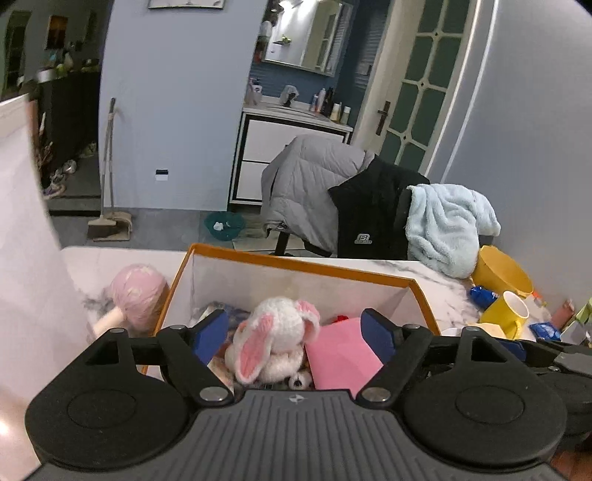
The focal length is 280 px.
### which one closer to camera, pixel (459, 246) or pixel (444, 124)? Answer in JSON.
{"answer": "pixel (459, 246)"}

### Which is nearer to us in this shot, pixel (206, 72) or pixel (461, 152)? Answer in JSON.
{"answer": "pixel (461, 152)"}

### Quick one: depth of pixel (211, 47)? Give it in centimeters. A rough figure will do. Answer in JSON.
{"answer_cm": 120}

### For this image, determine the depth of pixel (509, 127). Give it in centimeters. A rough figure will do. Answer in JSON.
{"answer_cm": 74}

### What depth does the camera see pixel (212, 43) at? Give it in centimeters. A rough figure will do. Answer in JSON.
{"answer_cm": 119}

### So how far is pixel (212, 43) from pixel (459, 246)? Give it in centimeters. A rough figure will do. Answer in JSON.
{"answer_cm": 156}

